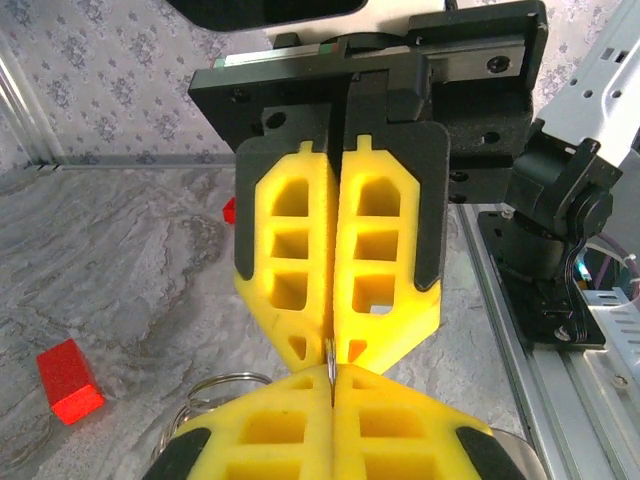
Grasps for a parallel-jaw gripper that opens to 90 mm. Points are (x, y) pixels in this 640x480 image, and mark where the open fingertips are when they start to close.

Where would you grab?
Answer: [[40, 405], [107, 367]]

